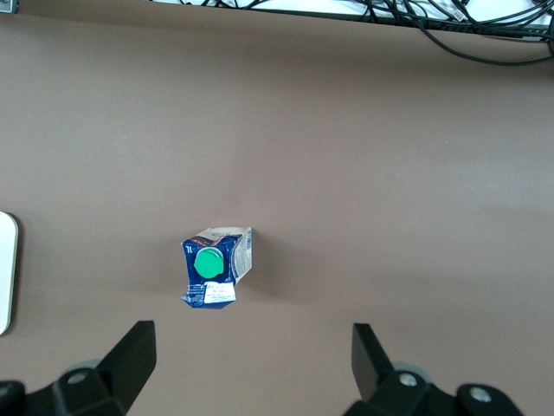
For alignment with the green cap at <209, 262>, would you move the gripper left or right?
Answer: left
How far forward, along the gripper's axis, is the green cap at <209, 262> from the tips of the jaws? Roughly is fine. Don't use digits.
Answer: twenty-one centimetres
